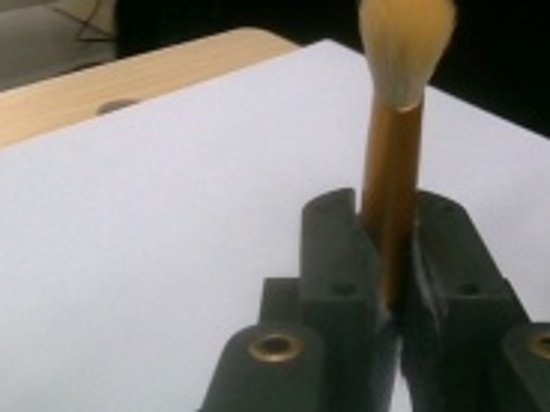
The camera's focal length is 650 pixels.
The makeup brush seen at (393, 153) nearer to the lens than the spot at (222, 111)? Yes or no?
yes
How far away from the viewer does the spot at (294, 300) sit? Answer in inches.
3.4
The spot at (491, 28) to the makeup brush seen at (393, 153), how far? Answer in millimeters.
1152
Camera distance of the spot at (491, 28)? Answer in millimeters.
1133
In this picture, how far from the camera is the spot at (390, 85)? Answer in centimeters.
8.3
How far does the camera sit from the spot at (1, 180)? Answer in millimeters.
407
